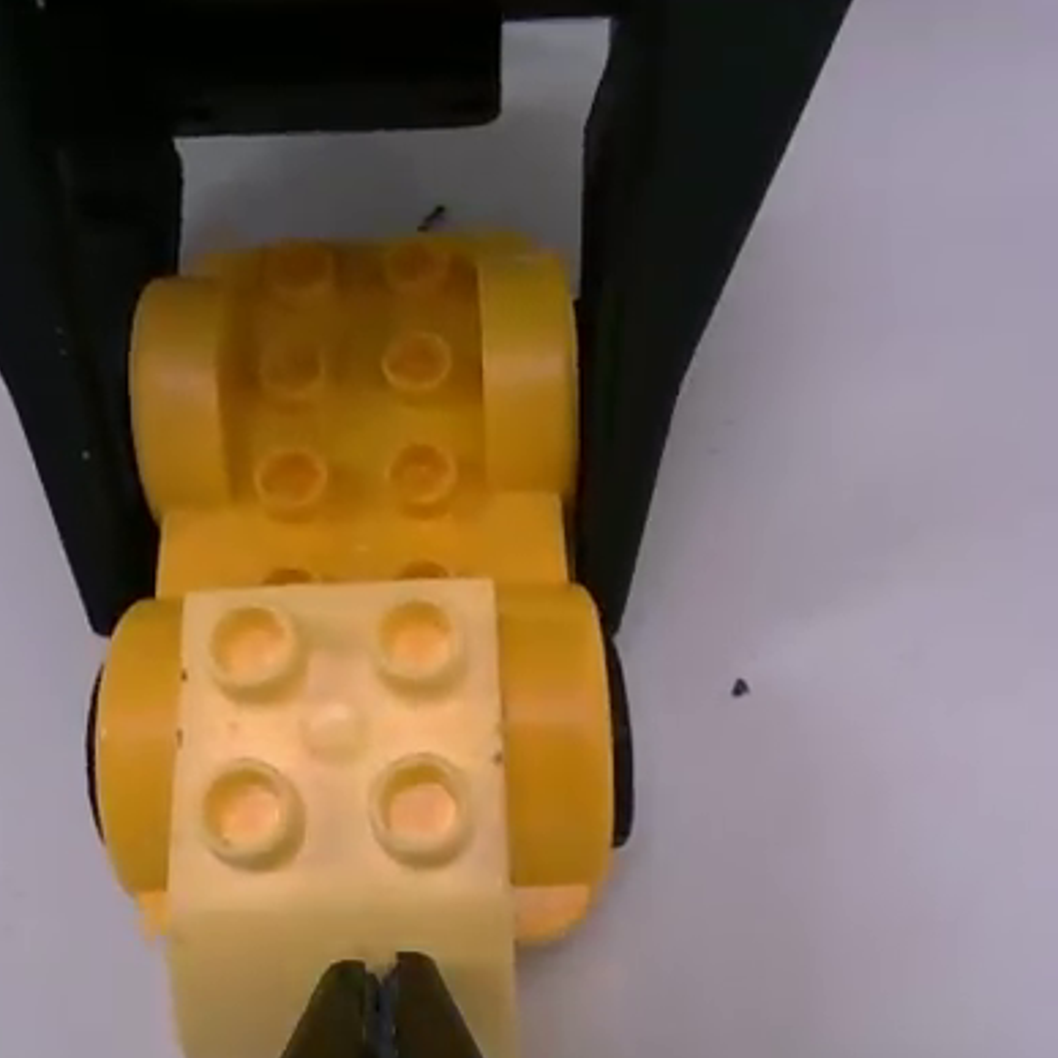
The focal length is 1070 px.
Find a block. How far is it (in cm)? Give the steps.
Position in the image: (339, 783)
Endpoints: (172, 835), (504, 824)
Span in pixels = √((504 - 172)² + (835 - 824)²) = 332 px
Actual span ≈ 3.1 cm
Depth = focal length × actual span / span in pixels = 1070 × 3.1 / 332 = 10.0 cm
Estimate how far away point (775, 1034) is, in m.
0.126
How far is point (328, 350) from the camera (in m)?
0.139
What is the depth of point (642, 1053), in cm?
12.7
